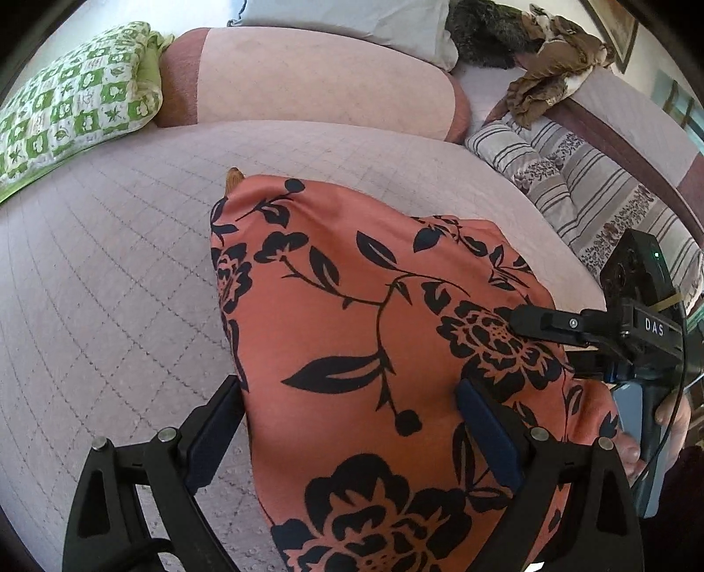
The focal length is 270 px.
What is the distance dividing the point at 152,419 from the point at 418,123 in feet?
2.463

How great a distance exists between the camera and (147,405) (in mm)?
113

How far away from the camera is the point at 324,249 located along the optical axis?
5.39 inches

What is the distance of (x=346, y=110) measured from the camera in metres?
0.482

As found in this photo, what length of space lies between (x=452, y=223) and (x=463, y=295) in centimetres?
10.0

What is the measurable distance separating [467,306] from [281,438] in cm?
11.5

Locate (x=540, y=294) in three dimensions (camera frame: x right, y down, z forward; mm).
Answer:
(136, -6, 159)

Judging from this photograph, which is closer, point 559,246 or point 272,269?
point 272,269

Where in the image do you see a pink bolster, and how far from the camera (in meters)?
(307, 74), 0.398 meters

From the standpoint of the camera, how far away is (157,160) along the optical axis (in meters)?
0.254

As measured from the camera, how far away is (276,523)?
7.1 centimetres

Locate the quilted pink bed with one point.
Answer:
(110, 286)

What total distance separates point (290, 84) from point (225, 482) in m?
0.603

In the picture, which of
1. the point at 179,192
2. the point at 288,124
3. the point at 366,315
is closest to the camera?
the point at 366,315

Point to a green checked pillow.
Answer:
(74,105)

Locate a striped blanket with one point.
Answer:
(580, 185)

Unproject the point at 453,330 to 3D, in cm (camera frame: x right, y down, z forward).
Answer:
(4.9, 1.3, 12.2)

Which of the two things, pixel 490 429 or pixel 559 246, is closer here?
pixel 490 429

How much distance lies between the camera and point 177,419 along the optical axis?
116 mm

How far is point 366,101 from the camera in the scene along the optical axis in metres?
0.484

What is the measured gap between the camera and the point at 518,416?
75 mm
